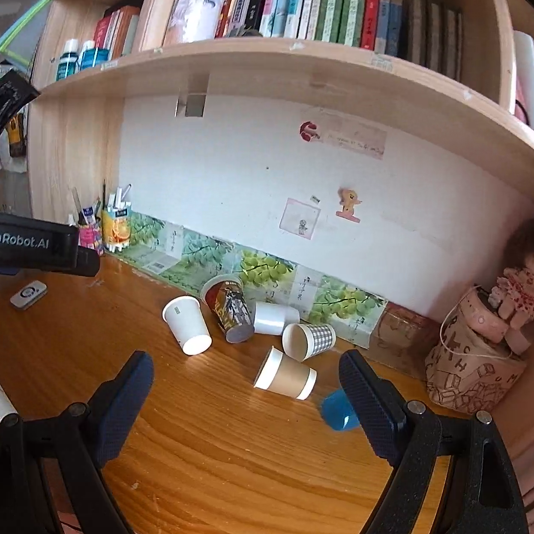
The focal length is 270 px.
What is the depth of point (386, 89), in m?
0.184
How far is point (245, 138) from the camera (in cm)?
49.9
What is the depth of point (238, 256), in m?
0.629
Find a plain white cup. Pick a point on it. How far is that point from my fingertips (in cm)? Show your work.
Where the fingertips would meet: at (249, 353), depth ~ 12.9 cm
Plain white cup: at (182, 313), depth ~ 44.1 cm
Ahead = object depth - fingertip depth = 44.1 - 12.9 = 31.2 cm
Right of the fingertips ~ -11.2 cm
Down from the fingertips ~ 2.0 cm
Total distance = sqrt(ahead**2 + right**2 + down**2) = sqrt(31.2**2 + (-11.2)**2 + 2.0**2) = 33.2 cm
